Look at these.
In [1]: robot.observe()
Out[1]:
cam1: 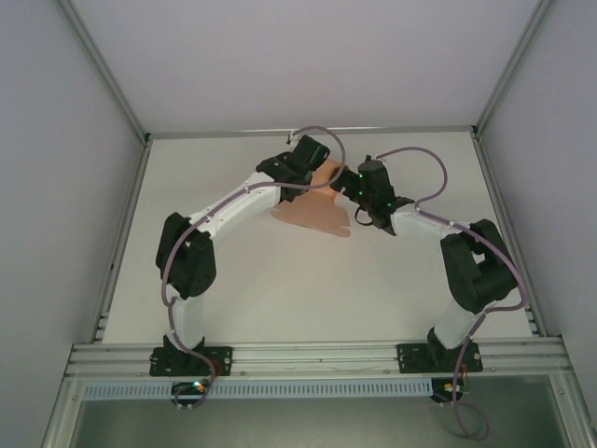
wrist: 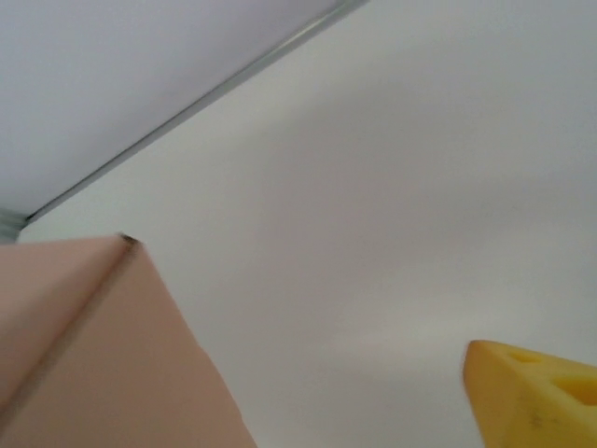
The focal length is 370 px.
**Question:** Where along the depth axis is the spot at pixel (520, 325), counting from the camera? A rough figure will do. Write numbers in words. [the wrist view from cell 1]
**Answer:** one hundred sixty-six millimetres

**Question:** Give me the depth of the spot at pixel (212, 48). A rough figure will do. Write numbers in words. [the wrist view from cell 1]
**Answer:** three hundred sixty-seven millimetres

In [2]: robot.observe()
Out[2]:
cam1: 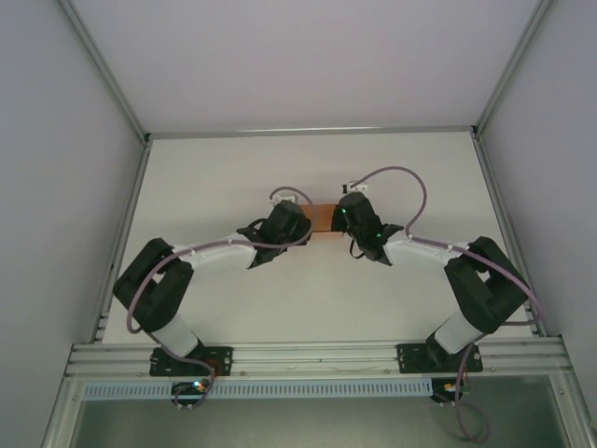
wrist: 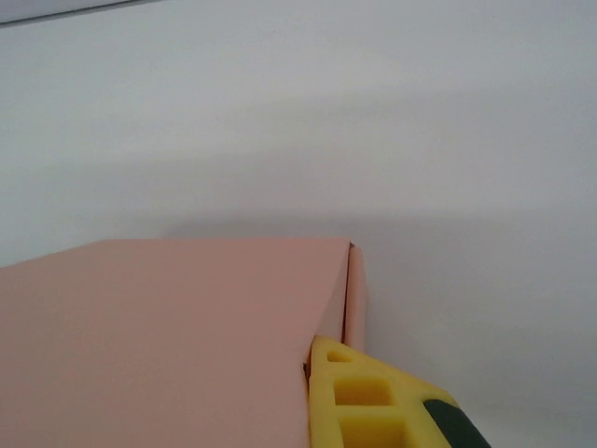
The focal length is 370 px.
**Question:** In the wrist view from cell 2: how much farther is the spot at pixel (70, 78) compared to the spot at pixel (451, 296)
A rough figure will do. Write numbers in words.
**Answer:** one hundred seventy millimetres

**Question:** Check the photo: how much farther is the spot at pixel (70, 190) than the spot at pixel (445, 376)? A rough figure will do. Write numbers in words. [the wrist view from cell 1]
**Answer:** three hundred fifty-seven millimetres

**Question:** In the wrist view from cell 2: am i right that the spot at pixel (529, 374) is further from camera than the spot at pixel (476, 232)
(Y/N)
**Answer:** N

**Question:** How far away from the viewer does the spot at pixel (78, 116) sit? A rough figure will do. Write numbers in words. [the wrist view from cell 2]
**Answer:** three hundred eighteen millimetres

